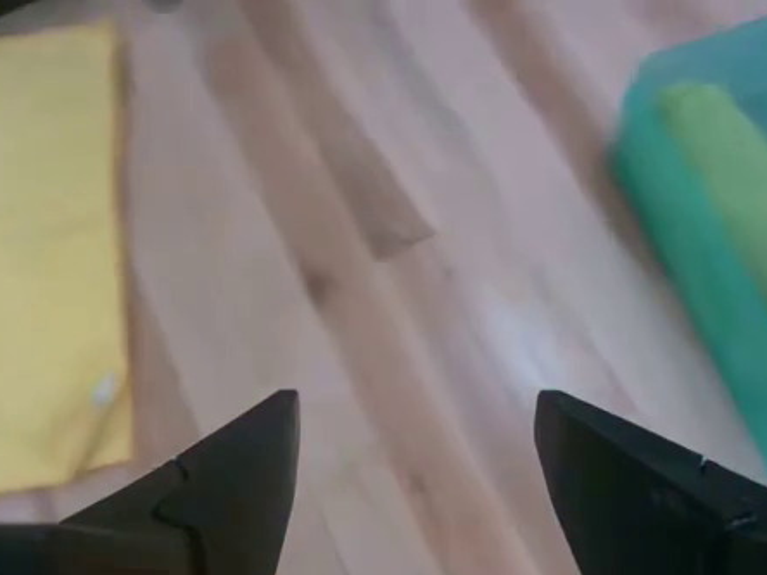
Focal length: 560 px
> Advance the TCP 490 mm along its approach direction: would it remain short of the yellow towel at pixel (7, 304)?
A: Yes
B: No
B
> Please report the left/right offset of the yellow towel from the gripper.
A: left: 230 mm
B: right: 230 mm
A
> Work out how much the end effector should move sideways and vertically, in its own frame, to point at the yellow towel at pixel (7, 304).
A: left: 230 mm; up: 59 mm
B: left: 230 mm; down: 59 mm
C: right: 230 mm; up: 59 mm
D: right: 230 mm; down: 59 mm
B
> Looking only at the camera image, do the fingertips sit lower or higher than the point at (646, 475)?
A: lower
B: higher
B
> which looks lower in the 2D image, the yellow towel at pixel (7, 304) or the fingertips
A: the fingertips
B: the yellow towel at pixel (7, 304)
A
